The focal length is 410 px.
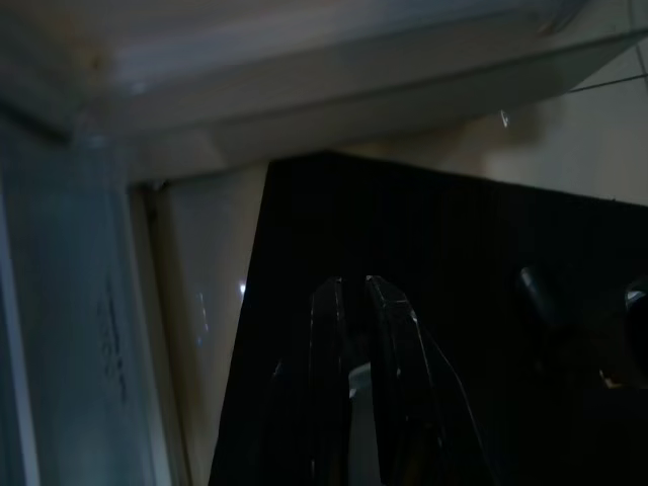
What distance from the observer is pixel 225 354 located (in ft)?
2.206

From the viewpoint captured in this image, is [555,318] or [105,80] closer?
[105,80]

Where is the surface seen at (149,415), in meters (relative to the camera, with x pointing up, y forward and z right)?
(-0.254, 0.591, -0.265)

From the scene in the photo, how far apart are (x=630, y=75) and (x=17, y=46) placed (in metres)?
0.845

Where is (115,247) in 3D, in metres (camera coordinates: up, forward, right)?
(-0.008, 0.591, -0.313)

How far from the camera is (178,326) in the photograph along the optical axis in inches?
26.59

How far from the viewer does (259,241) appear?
2.228 ft

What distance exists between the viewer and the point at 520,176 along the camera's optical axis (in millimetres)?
681

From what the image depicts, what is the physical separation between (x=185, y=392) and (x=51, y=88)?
49.3cm

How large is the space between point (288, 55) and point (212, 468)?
62.9cm

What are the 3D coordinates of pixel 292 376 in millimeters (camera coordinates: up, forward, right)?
(-24, 73, -7)

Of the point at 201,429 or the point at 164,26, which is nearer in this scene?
the point at 164,26

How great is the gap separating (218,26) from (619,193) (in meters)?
0.669

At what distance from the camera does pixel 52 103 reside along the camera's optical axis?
0.364 m

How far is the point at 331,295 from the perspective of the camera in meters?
0.092

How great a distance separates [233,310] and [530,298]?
1.551 ft

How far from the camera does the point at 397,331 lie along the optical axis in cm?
7.8

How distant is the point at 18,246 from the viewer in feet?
1.316

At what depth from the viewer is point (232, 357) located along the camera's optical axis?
66.8 cm

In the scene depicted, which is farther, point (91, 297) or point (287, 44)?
point (91, 297)

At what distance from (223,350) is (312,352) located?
64.2cm
